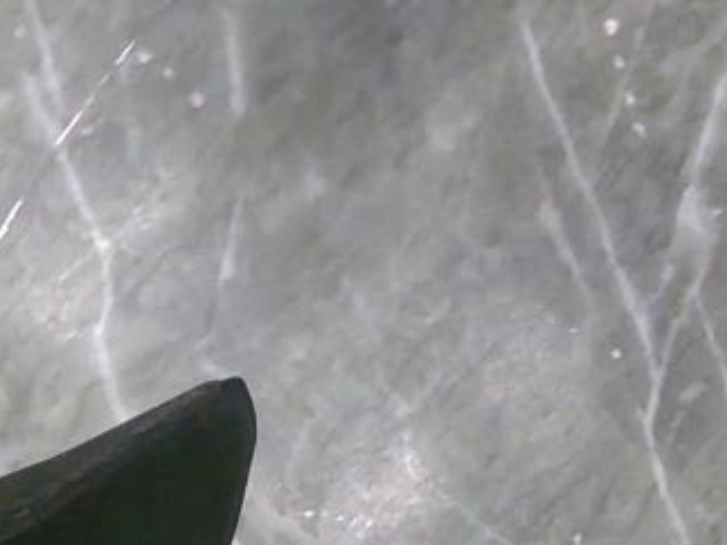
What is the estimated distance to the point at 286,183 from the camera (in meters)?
0.268

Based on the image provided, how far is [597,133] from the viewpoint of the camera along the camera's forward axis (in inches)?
10.59

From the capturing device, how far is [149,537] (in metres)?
0.121

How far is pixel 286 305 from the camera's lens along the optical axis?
0.906 ft

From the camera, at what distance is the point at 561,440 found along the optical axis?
291mm

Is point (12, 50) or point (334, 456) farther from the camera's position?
point (334, 456)

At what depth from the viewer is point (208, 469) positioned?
0.138 metres

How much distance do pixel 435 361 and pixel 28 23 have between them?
0.134 metres

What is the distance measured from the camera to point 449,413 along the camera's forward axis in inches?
11.27

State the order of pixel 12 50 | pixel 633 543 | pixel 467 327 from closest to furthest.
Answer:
pixel 12 50, pixel 467 327, pixel 633 543

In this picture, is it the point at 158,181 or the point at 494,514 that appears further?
the point at 494,514

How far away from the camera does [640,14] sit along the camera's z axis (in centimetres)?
26.2

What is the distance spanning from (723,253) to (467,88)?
0.302 ft

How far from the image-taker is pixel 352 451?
28.7 cm

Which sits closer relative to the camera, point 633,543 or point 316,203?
point 316,203

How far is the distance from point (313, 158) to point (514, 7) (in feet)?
0.220

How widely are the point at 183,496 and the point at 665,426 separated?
0.200 meters

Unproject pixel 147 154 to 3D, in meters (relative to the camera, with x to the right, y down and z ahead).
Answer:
(-0.053, -0.030, 0.265)

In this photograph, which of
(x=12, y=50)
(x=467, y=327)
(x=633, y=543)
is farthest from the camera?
(x=633, y=543)

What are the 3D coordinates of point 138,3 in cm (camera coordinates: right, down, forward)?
(-5.3, -6.6, 25.6)

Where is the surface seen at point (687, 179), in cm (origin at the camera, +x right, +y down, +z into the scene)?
(9.5, -2.8, 27.3)

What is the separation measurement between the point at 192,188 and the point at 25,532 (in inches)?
7.00
